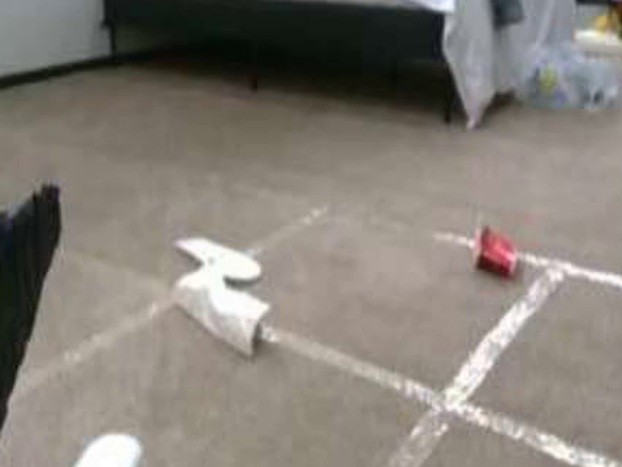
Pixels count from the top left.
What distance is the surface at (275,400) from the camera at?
116.4 centimetres
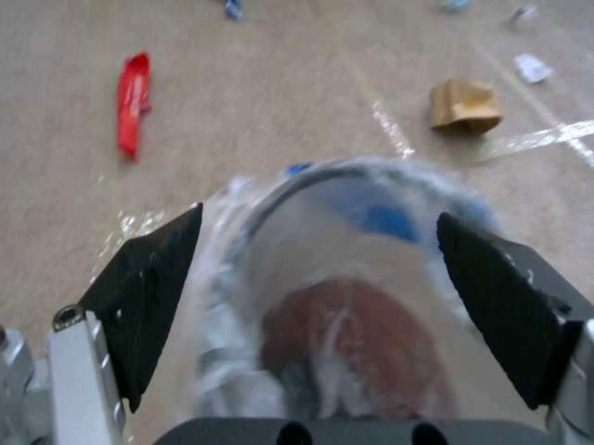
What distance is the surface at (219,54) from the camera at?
71.1 centimetres
